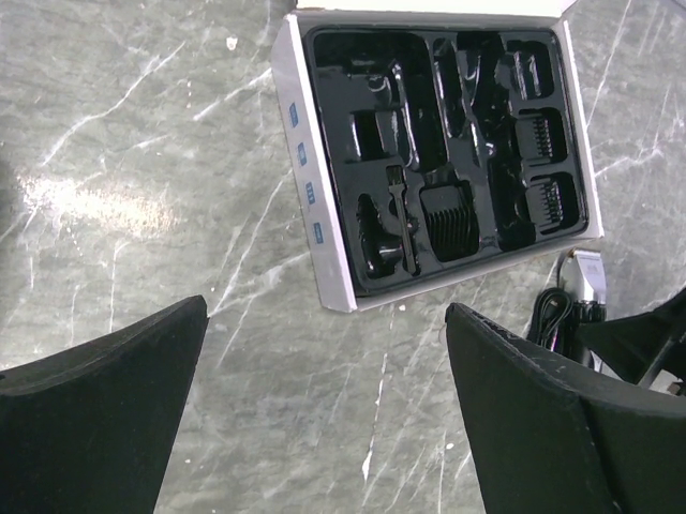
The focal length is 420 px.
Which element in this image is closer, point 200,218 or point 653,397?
point 653,397

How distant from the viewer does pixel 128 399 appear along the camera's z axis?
9.7 cm

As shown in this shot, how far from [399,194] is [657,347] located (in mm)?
248

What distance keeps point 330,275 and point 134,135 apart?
6.71 inches

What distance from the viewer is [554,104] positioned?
1.247 feet

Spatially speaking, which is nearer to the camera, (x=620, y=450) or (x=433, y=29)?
(x=620, y=450)

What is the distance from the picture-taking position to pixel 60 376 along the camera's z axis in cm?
7.9

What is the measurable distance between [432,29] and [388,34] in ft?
0.13

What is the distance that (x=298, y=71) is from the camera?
0.916ft

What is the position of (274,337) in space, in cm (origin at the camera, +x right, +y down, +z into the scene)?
(-5.2, 6.1, 33.0)

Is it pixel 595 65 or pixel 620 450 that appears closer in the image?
pixel 620 450

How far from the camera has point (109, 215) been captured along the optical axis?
0.29m

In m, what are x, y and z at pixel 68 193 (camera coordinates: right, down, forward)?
(-0.182, -0.044, 0.276)

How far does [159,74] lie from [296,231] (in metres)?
0.15

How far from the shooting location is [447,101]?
345 mm

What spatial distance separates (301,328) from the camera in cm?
33.9

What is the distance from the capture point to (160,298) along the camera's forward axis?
11.71 inches

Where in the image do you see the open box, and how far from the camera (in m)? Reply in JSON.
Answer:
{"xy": [311, 214], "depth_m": 0.317}
